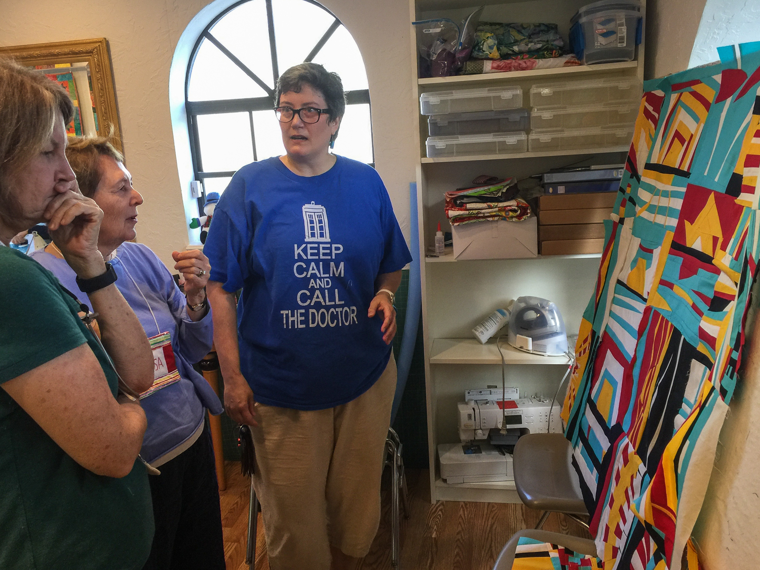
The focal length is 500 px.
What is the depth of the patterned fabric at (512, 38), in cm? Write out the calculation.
Endpoints: (473, 42), (563, 41)
Real size ≈ 33.5 cm
Size in pixels = √((563 - 473)² + (42 - 41)²) = 90 px
Depth = focal length · real size / size in pixels = 500 · 33.5 / 90 = 186.1 cm
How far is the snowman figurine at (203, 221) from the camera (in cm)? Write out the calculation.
Endpoints: (217, 192), (201, 242)
Real size ≈ 25.4 cm
Size in pixels = √((217 - 201)² + (242 - 192)²) = 52 px
Depth = focal length · real size / size in pixels = 500 · 25.4 / 52 = 244.2 cm
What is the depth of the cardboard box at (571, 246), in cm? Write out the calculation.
Endpoints: (540, 248), (603, 245)
Real size ≈ 23.8 cm
Size in pixels = √((603 - 540)² + (248 - 245)²) = 63 px
Depth = focal length · real size / size in pixels = 500 · 23.8 / 63 = 188.9 cm
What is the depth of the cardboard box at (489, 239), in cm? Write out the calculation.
Endpoints: (452, 243), (537, 234)
Real size ≈ 32.7 cm
Size in pixels = √((537 - 452)² + (243 - 234)²) = 85 px
Depth = focal length · real size / size in pixels = 500 · 32.7 / 85 = 192.4 cm
